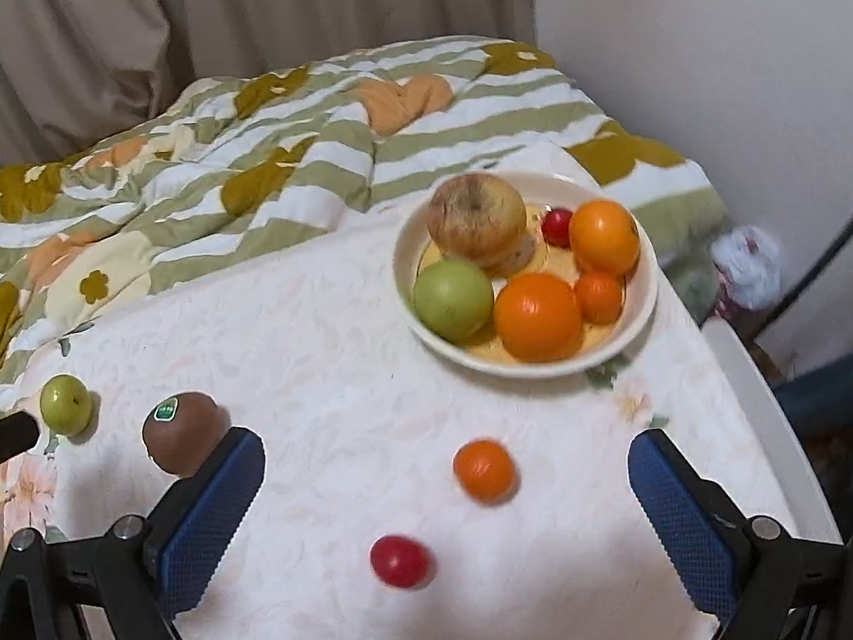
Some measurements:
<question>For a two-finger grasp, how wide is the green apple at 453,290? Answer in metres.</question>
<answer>0.055 m</answer>
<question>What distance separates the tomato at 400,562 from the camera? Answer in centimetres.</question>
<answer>20.4 cm</answer>
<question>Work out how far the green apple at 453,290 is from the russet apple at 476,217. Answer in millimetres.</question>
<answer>60 mm</answer>
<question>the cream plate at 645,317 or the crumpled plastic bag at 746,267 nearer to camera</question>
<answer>the cream plate</answer>
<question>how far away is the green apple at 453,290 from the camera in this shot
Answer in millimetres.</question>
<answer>272 mm</answer>
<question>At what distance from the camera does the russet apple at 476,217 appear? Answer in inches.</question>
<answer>11.7 in</answer>
